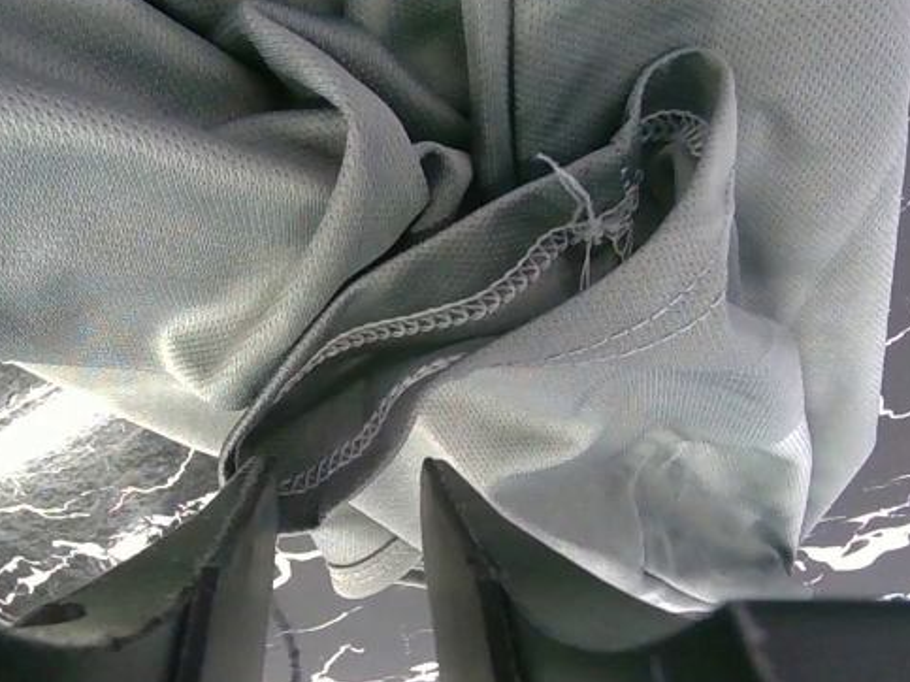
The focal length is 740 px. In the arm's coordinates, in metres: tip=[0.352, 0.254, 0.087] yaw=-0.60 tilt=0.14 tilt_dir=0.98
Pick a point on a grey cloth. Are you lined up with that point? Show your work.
Grey cloth: pixel (513, 196)
Going straight down, the gripper lands at: (347, 443)
Error right in the picture ≈ 0.031 m
Error up in the picture ≈ 0.049 m
Picture right, in the arm's axes = (cos(yaw), sin(yaw)) = (cos(-0.60), sin(-0.60)) = (0.825, -0.565)
Picture up, in the arm's axes = (-sin(yaw), cos(yaw)) = (0.565, 0.825)
Move = error right × picture right + error up × picture up = 0.031 × (0.825, -0.565) + 0.049 × (0.565, 0.825) = (0.053, 0.023) m
Goal = tip + move = (0.352, 0.254) + (0.053, 0.023) = (0.405, 0.277) m
Length of the move = √(0.053² + 0.023²) = 0.058 m
Lined up (within 0.02 m)? 0.058 ≥ 0.02, so no
